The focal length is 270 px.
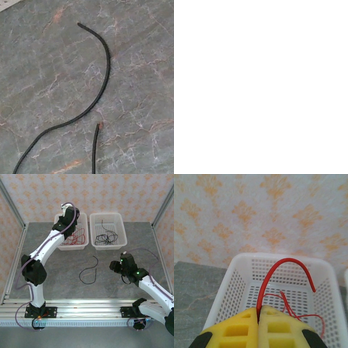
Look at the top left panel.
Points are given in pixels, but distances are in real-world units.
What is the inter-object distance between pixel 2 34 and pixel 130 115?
0.753 feet

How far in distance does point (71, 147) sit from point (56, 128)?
2.7 centimetres

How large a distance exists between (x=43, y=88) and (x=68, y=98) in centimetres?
4.1

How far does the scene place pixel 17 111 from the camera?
34.0cm

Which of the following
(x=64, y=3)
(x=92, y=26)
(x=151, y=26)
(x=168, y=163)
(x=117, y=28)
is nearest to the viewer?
(x=168, y=163)

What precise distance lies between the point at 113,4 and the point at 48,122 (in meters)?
0.143

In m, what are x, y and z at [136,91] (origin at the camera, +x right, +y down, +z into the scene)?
(0.045, 0.004, 0.241)

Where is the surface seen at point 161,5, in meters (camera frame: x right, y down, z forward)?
(0.068, -0.075, 0.240)

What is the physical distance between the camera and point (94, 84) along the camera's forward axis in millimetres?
273

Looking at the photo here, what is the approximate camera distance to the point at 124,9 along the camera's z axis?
266 mm

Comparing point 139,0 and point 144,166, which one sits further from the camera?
point 139,0

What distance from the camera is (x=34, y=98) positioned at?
0.325 m

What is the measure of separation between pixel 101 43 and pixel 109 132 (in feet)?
0.293

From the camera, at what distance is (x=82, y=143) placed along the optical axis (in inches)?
10.64

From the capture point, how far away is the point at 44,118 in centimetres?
30.9

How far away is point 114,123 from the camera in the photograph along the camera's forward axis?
0.822 ft

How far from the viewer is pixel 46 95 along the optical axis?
0.313 m

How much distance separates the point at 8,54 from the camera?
370mm

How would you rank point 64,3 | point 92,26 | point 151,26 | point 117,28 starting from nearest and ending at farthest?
1. point 151,26
2. point 117,28
3. point 92,26
4. point 64,3

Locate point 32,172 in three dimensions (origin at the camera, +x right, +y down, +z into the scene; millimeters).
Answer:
(-57, 93, 306)

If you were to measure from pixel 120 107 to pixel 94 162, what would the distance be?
5.6 cm

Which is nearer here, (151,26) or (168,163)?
(168,163)

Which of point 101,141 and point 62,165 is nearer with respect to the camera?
point 101,141
